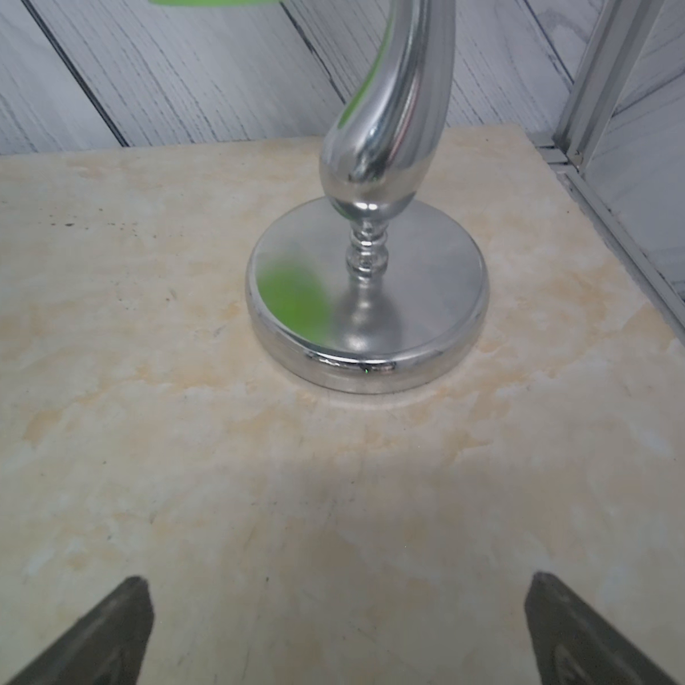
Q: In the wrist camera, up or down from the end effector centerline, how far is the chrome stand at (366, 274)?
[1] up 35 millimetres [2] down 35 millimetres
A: 1
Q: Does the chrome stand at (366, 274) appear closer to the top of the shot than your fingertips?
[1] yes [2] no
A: 1
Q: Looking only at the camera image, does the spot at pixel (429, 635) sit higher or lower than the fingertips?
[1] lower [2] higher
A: 1
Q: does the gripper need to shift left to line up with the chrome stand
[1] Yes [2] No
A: 2
